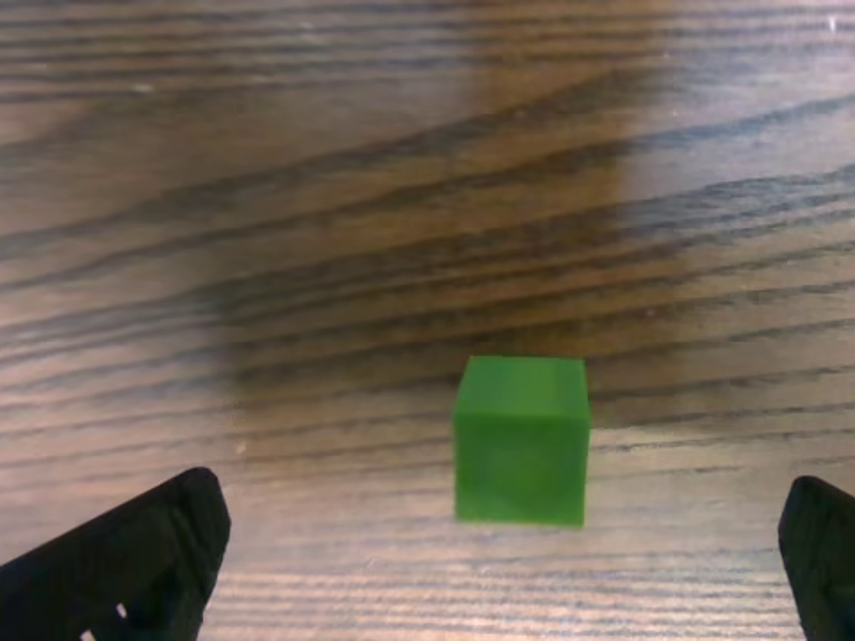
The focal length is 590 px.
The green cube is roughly 1.0 inches across.
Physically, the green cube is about 1.4 inches in length.
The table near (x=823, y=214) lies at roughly 4.6 inches from the camera.
